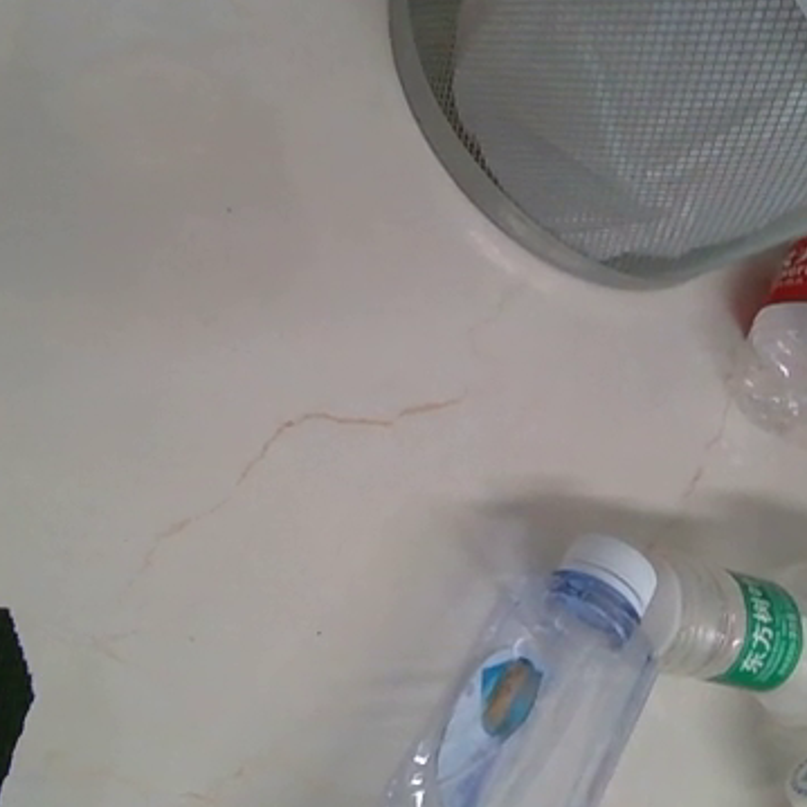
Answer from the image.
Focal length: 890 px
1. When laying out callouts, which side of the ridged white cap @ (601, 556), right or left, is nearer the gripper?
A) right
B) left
B
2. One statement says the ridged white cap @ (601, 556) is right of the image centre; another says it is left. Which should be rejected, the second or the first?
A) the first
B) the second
B
